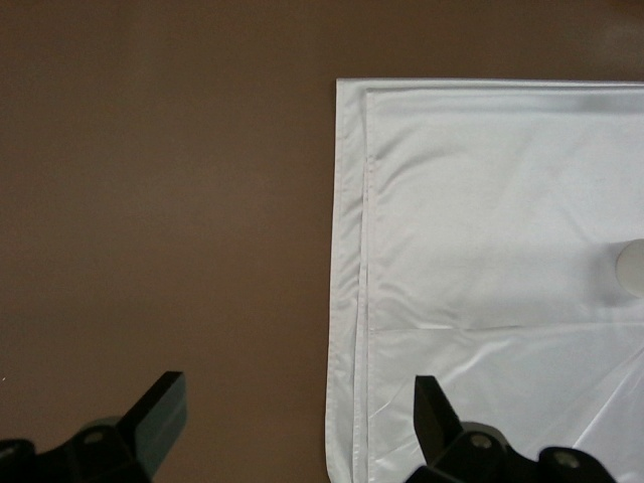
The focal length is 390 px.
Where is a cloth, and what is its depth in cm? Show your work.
Location: (490, 195)
Opposite edges: (331, 281), (616, 281)
Apparent size = 616 - 331 = 285 px
Real size ~ 42.3 cm
Distance from the camera = focal length * real size / apparent size = 390 * 42.3 / 285 = 57.9 cm
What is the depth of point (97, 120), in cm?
58.2
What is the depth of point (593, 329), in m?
0.579
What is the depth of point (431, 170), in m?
0.570
